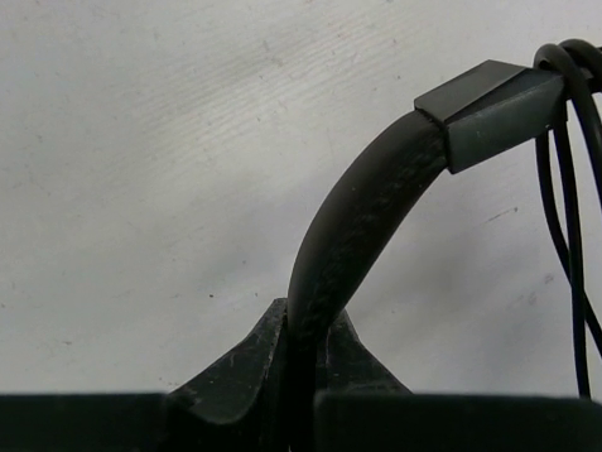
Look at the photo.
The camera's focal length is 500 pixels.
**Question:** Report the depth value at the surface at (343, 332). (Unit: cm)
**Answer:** 11.3

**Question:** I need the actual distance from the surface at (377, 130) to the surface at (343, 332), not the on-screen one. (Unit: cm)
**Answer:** 16.6

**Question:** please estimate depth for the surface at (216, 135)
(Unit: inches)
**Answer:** 9.7

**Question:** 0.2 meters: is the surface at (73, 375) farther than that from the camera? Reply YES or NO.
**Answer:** YES

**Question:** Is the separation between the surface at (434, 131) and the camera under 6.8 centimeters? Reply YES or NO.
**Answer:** NO

